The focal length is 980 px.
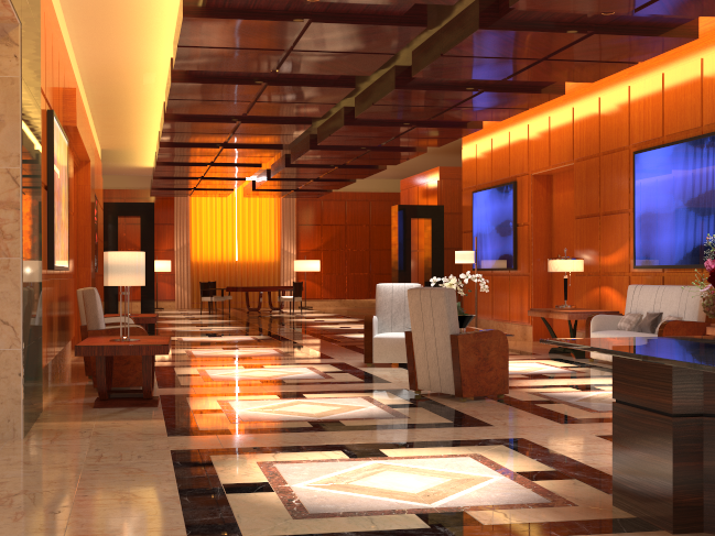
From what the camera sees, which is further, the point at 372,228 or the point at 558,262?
the point at 372,228

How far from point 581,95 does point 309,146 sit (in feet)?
17.5

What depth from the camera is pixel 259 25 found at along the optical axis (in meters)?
8.63

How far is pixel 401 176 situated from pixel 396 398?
915 inches

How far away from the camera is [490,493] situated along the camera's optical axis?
482cm

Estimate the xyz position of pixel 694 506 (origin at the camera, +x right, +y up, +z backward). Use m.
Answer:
(1.40, -0.99, -4.12)

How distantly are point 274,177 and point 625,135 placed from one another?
10979 mm

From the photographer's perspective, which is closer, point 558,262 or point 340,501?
point 340,501

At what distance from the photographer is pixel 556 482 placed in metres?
5.09

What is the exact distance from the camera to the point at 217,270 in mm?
30651

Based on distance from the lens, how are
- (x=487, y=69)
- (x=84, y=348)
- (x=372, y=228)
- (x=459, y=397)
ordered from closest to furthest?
1. (x=84, y=348)
2. (x=459, y=397)
3. (x=487, y=69)
4. (x=372, y=228)

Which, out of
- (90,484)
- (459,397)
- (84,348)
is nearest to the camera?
(90,484)

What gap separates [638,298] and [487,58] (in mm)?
3562

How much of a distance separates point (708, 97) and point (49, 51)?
6916 mm

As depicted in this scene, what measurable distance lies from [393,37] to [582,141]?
5403mm

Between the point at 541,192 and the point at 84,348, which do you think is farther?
the point at 541,192

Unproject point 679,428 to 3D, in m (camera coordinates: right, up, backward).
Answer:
(1.33, -0.67, -4.10)

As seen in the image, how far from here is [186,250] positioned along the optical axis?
3037cm

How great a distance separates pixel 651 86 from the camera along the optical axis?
1197 cm

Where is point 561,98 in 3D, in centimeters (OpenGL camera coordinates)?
(297, 248, -1449)

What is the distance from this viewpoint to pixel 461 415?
7.47m

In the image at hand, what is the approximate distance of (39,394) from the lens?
732cm

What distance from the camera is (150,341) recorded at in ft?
25.8
